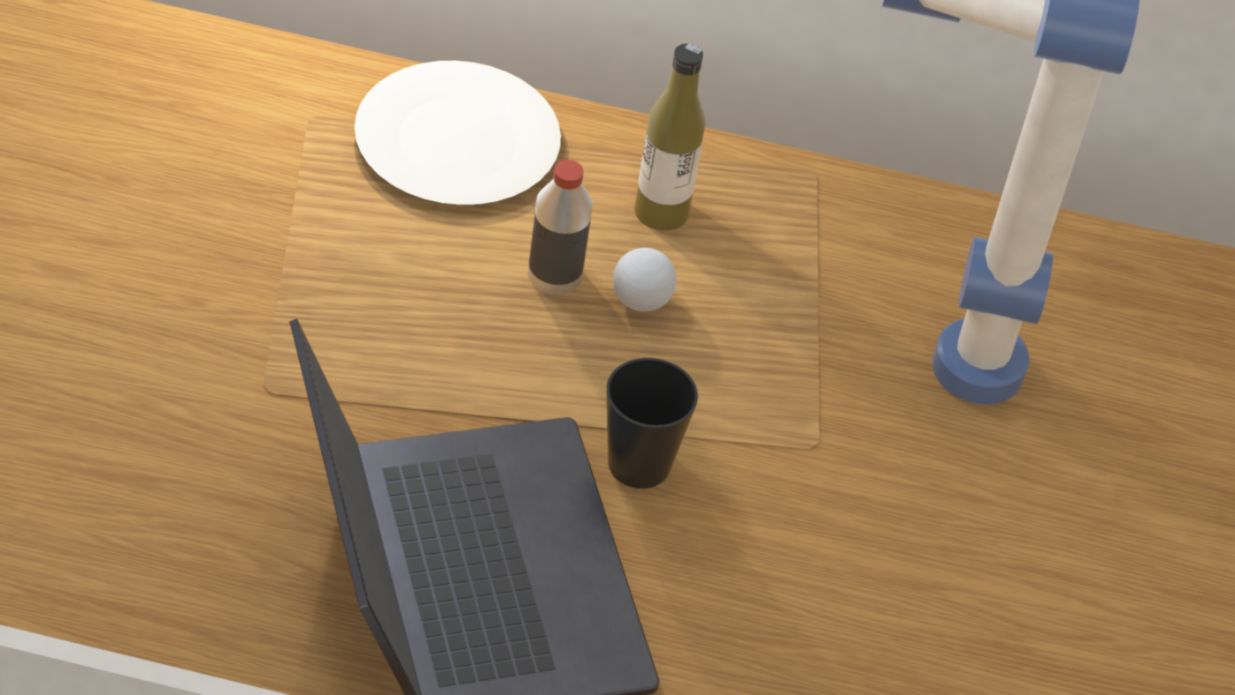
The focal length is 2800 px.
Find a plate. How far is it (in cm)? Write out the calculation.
Pixel: (457, 132)
Edges: (356, 122), (559, 142)
Size in the image = √((559 − 356)² + (142 − 122)²) = 204 px
Real size ≈ 22.4 cm
Distance from the camera = focal length × real size ÷ size in the image = 2800 × 22.4 ÷ 204 = 307.5 cm
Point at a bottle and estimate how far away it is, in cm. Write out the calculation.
Pixel: (560, 231)
Edges: (534, 223), (588, 230)
Size in the image = √((588 − 534)² + (230 − 223)²) = 54 px
Real size ≈ 5.6 cm
Distance from the camera = focal length × real size ÷ size in the image = 2800 × 5.6 ÷ 54 = 290.4 cm
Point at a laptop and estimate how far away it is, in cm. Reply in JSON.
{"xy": [482, 556], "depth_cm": 269.1}
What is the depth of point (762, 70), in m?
3.37
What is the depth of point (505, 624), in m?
2.64
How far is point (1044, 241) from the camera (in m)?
2.76
